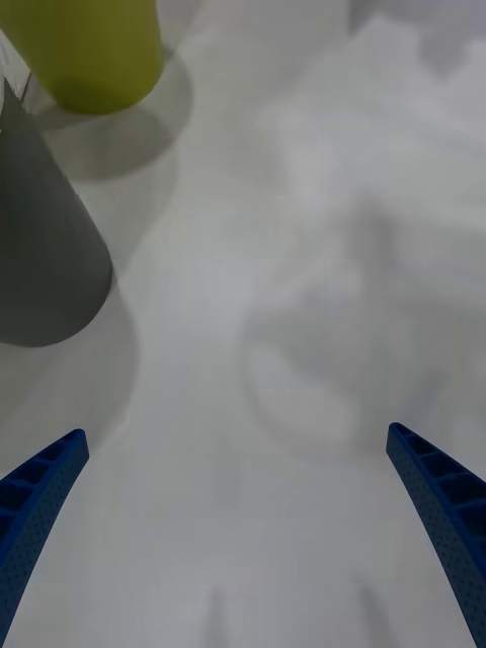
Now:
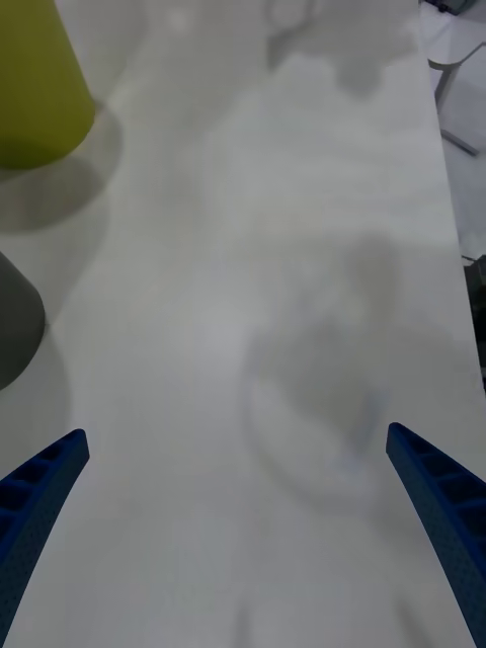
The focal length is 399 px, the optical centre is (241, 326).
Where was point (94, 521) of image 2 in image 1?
[160, 469]
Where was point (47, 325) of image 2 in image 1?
[114, 280]
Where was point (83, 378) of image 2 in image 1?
[151, 334]
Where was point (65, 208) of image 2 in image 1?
[132, 160]
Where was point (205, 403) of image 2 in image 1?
[269, 369]
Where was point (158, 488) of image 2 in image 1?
[222, 444]
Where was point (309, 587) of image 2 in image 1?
[358, 544]
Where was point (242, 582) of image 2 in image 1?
[297, 534]
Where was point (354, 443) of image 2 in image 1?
[410, 420]
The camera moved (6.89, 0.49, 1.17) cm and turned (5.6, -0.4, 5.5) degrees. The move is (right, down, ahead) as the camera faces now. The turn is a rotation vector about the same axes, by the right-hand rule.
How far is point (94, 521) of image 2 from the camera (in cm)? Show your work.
In image 1: (160, 469)
Lens distortion: small
With the camera's turn undone = (160, 469) rotated by (-5.6, 0.4, -5.5) degrees = (176, 522)
Disparity in x = 176 − 94 = 82 px
Pixels from centre = 176 − 241 = -65 px
Depth = (focal length × move right − pixels from centre × move ahead) / disparity = (399 × 6.89 − (-65) × 1.17) / 82 = (2749.11 − (-76.05)) / 82 = 2825.16 / 82 = 34.5 cm
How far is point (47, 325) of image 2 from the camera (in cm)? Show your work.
In image 1: (114, 280)
Lens distortion: small
With the camera's turn undone = (114, 280) rotated by (-5.6, 0.4, -5.5) degrees = (116, 331)
Disparity in x = 116 − 47 = 69 px
Pixels from centre = 116 − 241 = -125 px
Depth = (focal length × move right − pixels from centre × move ahead) / disparity = (399 × 6.89 − (-125) × 1.17) / 69 = (2749.11 − (-146.25)) / 69 = 2895.36 / 69 = 42.0 cm
